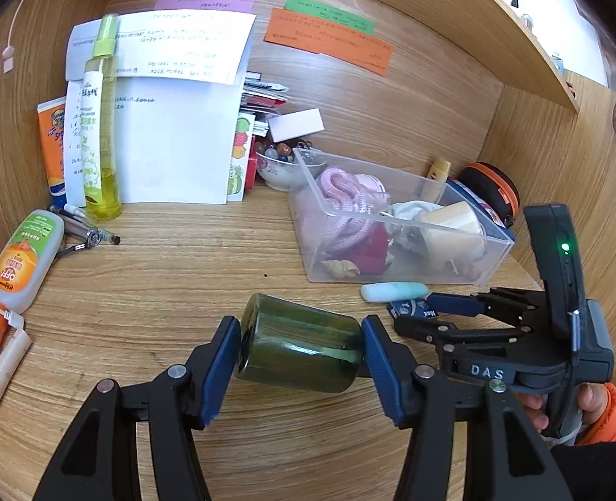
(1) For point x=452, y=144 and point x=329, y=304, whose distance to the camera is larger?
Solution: Point x=452, y=144
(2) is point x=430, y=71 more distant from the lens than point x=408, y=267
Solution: Yep
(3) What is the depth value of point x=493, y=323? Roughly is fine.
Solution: ~236 millimetres
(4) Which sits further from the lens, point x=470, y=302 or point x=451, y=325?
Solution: Point x=470, y=302
